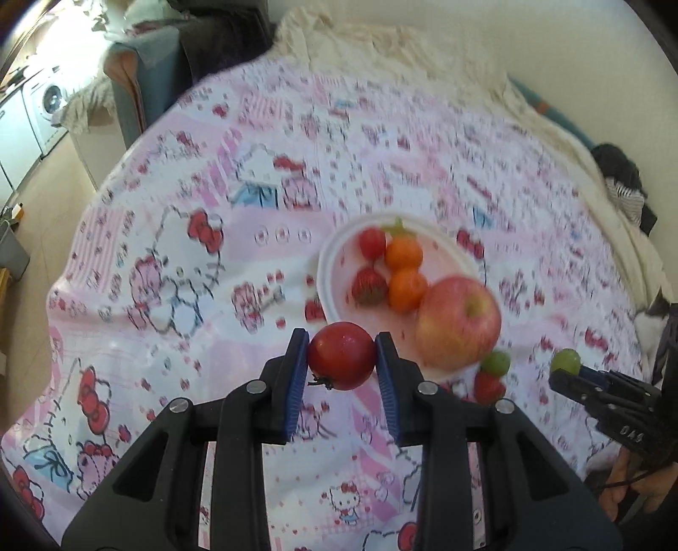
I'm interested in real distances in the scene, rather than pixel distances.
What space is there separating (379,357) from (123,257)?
0.259 meters

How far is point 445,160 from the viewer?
41.7 centimetres

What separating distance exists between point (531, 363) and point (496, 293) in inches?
4.13

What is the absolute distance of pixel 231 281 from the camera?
0.775ft

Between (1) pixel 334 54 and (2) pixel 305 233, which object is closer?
(2) pixel 305 233

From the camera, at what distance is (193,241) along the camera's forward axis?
228 mm

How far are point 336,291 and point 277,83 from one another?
50.5 centimetres

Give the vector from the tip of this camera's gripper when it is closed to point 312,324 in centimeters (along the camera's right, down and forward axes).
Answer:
(-2.5, 1.2, 10.0)

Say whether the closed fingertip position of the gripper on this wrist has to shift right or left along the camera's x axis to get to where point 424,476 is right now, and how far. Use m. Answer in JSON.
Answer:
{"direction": "right", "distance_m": 0.021}

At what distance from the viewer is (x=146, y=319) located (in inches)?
7.23

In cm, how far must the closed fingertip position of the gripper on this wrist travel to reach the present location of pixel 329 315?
9.0

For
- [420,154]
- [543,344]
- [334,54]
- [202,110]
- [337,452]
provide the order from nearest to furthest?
[337,452] → [543,344] → [202,110] → [420,154] → [334,54]

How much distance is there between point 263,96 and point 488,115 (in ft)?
2.715

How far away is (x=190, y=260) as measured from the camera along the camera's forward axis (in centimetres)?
22.4

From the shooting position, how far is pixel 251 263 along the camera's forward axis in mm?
246

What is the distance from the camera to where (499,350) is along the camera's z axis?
250 millimetres

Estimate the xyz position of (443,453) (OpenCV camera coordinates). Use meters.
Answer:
(0.026, 0.046, 0.050)

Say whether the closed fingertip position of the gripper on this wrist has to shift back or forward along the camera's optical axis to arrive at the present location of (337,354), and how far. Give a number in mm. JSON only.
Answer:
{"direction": "back", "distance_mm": 22}

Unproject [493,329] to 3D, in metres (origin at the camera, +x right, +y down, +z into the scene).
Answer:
(0.126, 0.047, 0.187)

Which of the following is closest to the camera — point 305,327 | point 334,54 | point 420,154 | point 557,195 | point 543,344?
point 305,327

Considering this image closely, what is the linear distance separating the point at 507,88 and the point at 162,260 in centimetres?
151.5

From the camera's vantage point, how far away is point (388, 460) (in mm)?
171

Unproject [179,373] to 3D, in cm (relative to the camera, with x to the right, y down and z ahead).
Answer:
(-12.5, 7.8, 16.4)

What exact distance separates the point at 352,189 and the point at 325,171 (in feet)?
0.153

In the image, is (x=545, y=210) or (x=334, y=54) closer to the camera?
(x=545, y=210)

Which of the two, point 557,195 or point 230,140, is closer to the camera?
point 230,140

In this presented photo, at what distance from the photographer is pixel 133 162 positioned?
0.751 ft
